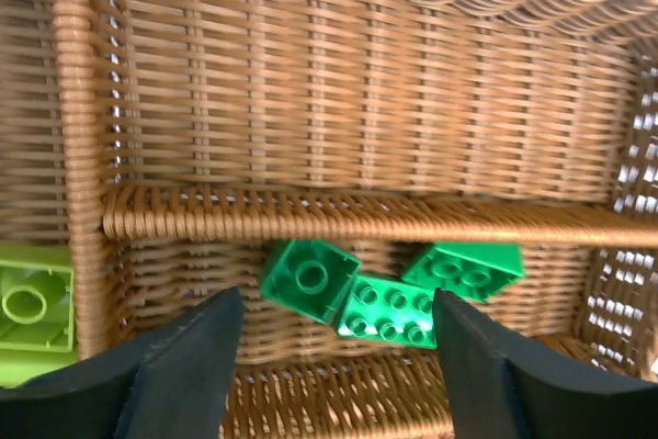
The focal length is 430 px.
how much do we shift the wrist sideways to center the fingers on the small green brick @ [386, 310]
(Unit: cm) Answer: 2.2 centimetres to the right
Ignoring left-right and up-down, how far ahead of the fingers along the gripper's axis is the small green brick @ [386, 310]? (Unit: cm) Answer: around 2.6 centimetres
